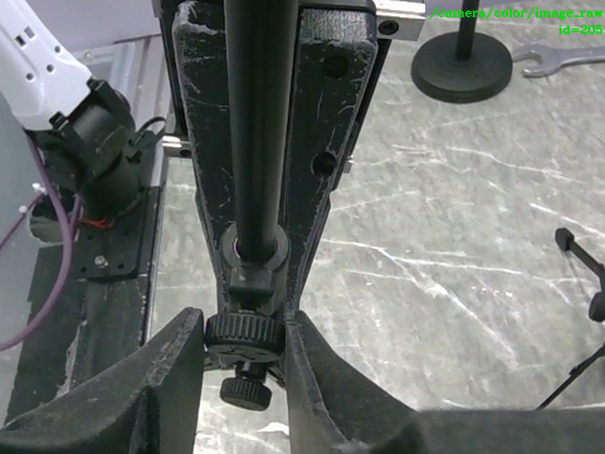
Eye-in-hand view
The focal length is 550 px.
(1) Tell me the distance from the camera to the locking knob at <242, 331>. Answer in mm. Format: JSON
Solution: {"estimate_mm": 144}
